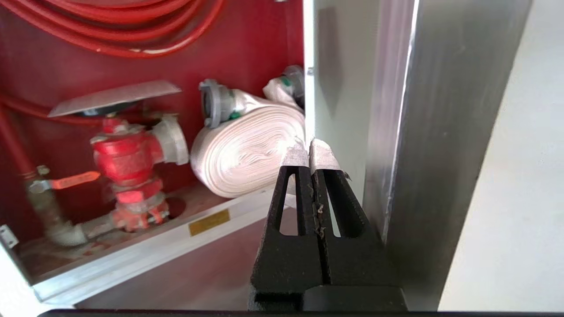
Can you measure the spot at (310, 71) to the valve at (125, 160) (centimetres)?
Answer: 41.9
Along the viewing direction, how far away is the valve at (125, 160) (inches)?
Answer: 21.2
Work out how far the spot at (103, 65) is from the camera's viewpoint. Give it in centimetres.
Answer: 56.8
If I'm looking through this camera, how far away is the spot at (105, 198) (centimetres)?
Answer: 65.4
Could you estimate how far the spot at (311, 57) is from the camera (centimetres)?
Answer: 62.7
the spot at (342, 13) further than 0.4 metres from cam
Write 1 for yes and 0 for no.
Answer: 1
